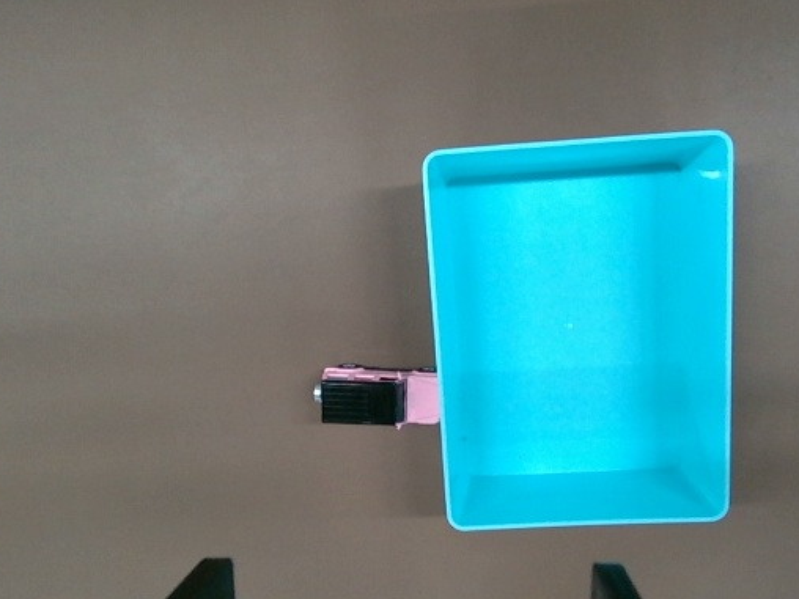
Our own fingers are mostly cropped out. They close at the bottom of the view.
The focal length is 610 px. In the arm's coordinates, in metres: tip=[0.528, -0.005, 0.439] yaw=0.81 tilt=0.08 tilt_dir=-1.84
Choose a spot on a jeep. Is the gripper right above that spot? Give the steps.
Jeep: at (375, 400)
Where the gripper would land: (475, 341)
Error right in the picture ≈ -0.095 m
Error up in the picture ≈ -0.050 m
Picture right, in the arm's axes = (cos(yaw), sin(yaw)) = (cos(0.81), sin(0.81)) = (0.689, 0.724)
Picture up, in the arm's axes = (-sin(yaw), cos(yaw)) = (-0.724, 0.689)
Move = error right × picture right + error up × picture up = -0.095 × (0.689, 0.724) + (-0.050) × (-0.724, 0.689) = (-0.029, -0.103) m
New position = tip + move = (0.528, -0.005) + (-0.029, -0.103) = (0.499, -0.108) m
Distance to move = √((-0.029)² + (-0.103)²) = 0.107 m
Lined up (within 0.02 m)? 0.107 ≥ 0.02, so no
